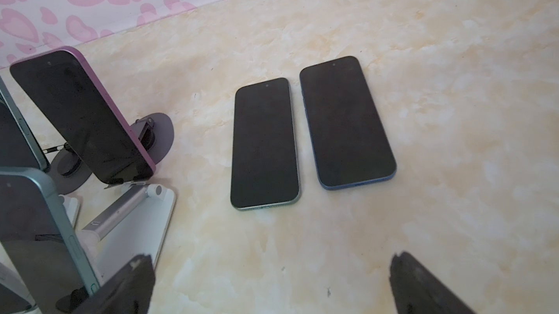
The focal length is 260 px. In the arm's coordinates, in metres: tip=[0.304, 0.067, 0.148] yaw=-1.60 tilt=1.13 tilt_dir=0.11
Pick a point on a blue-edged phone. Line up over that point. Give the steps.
Blue-edged phone: at (354, 156)
Going straight down, the gripper lands at: (318, 301)
Error right in the picture: about 0.048 m
Error up in the picture: about 0.107 m
Picture right, in the arm's axes = (cos(yaw), sin(yaw)) = (cos(-1.60), sin(-1.60)) = (-0.029, -1.000)
Picture up, in the arm's axes = (-sin(yaw), cos(yaw)) = (1.000, -0.029)
Move = error right * picture right + error up * picture up = 0.048 * (-0.029, -1.000) + 0.107 * (1.000, -0.029) = (0.106, -0.051) m
New position = tip + move = (0.304, 0.067) + (0.106, -0.051) = (0.410, 0.016) m
Length of the move = sqrt(0.106^2 + (-0.051)^2) = 0.118 m
Lined up before moving (within 0.02 m)? 0.118 >= 0.02, so no
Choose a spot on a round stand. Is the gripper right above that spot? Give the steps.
Round stand: at (70, 172)
Going straight down, the gripper lands at: (318, 301)
Error right in the picture: about -0.308 m
Error up in the picture: about 0.143 m
Picture right, in the arm's axes = (cos(yaw), sin(yaw)) = (cos(-1.60), sin(-1.60)) = (-0.029, -1.000)
Picture up, in the arm's axes = (-sin(yaw), cos(yaw)) = (1.000, -0.029)
Move = error right * picture right + error up * picture up = -0.308 * (-0.029, -1.000) + 0.143 * (1.000, -0.029) = (0.152, 0.304) m
New position = tip + move = (0.304, 0.067) + (0.152, 0.304) = (0.456, 0.371) m
Length of the move = sqrt(0.152^2 + 0.304^2) = 0.340 m
Lined up (within 0.02 m)? 0.340 >= 0.02, so no
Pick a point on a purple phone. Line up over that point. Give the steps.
Purple phone: at (57, 78)
Going straight down, the gripper lands at: (318, 301)
Error right in the picture: about -0.194 m
Error up in the picture: about 0.153 m
Picture right, in the arm's axes = (cos(yaw), sin(yaw)) = (cos(-1.60), sin(-1.60)) = (-0.029, -1.000)
Picture up, in the arm's axes = (-sin(yaw), cos(yaw)) = (1.000, -0.029)
Move = error right * picture right + error up * picture up = -0.194 * (-0.029, -1.000) + 0.153 * (1.000, -0.029) = (0.159, 0.190) m
New position = tip + move = (0.304, 0.067) + (0.159, 0.190) = (0.463, 0.257) m
Length of the move = sqrt(0.159^2 + 0.190^2) = 0.248 m
Lined up before moving (within 0.02 m)? 0.248 >= 0.02, so no
